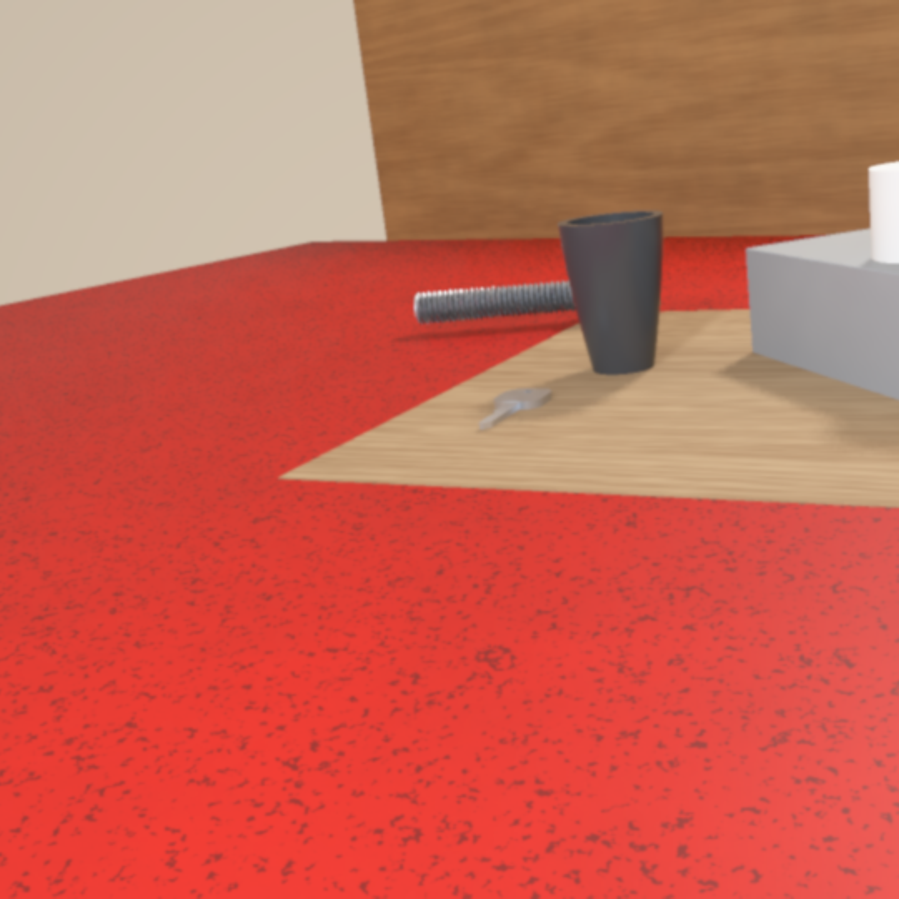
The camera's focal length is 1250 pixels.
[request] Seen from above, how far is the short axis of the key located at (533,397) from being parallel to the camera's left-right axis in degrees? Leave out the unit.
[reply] 29
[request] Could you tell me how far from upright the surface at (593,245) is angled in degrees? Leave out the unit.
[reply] 4
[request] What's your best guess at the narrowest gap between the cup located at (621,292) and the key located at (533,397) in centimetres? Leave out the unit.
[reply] 4.2
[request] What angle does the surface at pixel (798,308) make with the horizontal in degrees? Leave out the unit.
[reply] 90
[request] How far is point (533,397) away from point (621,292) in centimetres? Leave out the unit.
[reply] 7.0
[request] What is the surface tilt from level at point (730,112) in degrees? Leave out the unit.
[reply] 90
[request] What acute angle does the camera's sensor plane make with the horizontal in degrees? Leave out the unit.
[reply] 75
